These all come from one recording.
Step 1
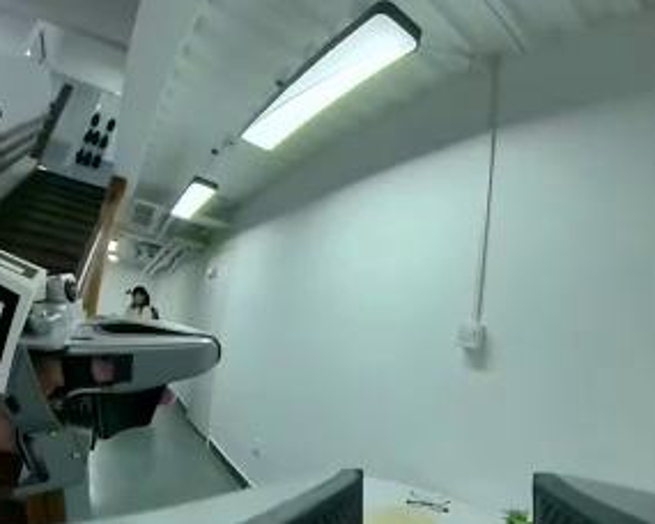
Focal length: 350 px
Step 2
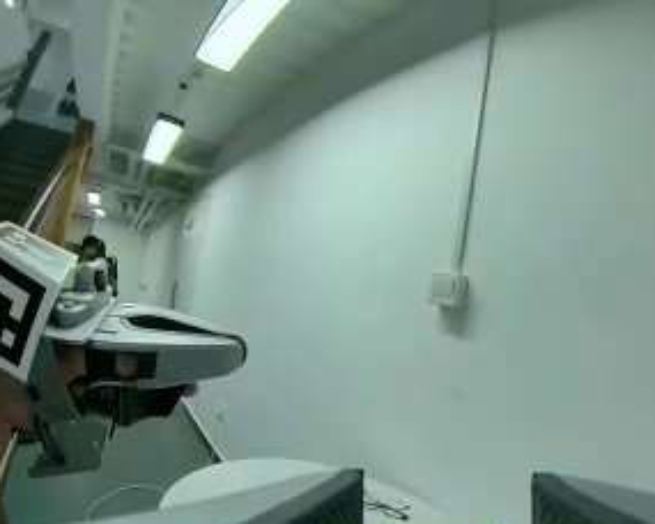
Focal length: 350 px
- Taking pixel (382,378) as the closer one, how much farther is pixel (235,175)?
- by 6.1 ft
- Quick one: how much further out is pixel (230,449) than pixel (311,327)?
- Just about 1.9 ft.
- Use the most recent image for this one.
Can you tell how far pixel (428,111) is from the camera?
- 3.7 ft.
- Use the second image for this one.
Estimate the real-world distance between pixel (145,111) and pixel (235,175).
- roughly 4.0 ft
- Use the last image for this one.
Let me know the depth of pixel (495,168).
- 2.8 ft or so.
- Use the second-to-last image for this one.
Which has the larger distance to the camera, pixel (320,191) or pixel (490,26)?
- Pixel (320,191), I'd say.
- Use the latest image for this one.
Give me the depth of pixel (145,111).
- 10.4 ft.
